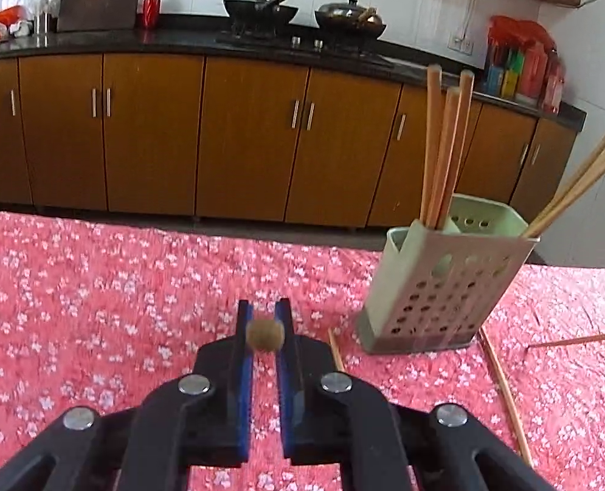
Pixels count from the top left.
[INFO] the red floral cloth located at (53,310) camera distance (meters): 0.29
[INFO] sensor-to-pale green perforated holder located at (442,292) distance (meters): 0.31
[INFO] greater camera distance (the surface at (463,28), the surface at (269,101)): surface at (463,28)
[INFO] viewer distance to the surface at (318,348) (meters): 0.10
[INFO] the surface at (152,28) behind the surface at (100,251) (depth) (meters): 1.05
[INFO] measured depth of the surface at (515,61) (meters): 1.68
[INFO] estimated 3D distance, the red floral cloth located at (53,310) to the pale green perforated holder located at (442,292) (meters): 0.35
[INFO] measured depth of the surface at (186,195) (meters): 1.47
